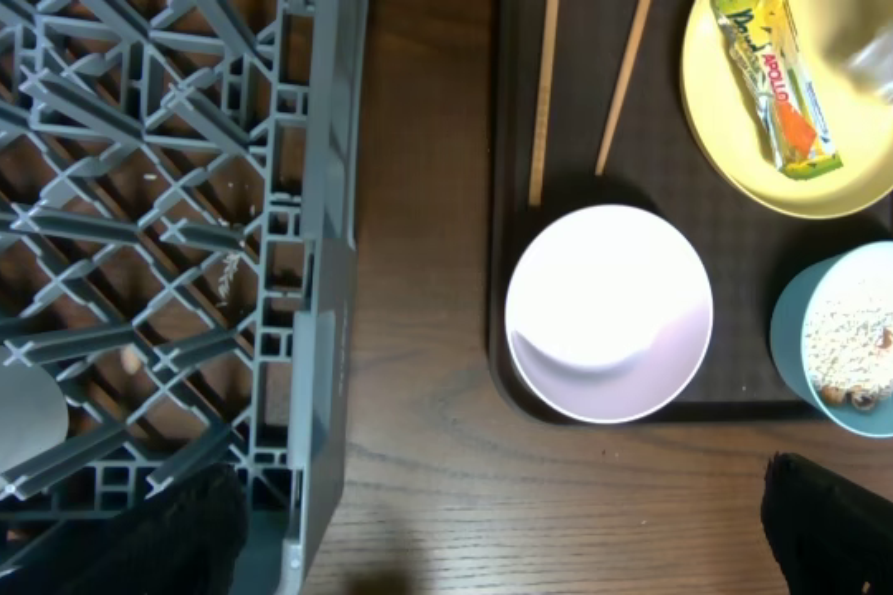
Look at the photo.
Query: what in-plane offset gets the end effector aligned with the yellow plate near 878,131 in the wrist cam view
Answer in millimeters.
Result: right: 262 mm, up: 15 mm
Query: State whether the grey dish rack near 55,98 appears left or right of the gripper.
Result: left
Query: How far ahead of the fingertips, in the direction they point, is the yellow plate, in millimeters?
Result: about 306 mm
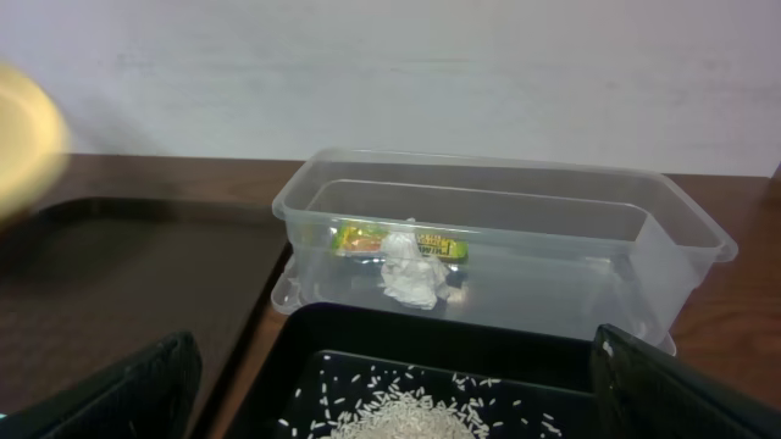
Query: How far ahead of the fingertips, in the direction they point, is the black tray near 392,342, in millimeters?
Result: about 149 mm
